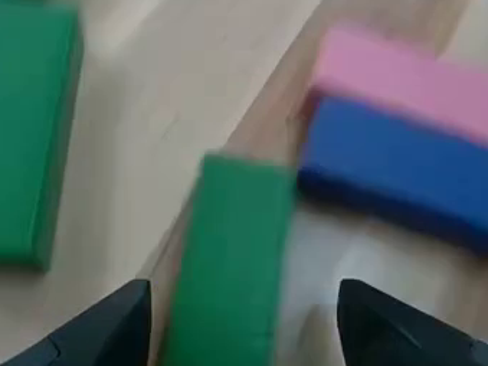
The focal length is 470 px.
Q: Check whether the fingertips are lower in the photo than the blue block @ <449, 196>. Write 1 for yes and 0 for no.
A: 1
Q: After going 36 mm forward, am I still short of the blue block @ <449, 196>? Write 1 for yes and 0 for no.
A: 0
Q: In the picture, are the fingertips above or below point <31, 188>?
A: below
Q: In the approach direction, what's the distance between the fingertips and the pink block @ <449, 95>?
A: approximately 35 mm
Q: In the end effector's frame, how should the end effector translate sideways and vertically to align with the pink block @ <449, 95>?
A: 56 mm to the right, 44 mm up
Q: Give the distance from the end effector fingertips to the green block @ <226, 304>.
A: approximately 9 mm
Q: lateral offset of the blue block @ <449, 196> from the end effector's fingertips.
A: 50 mm to the right
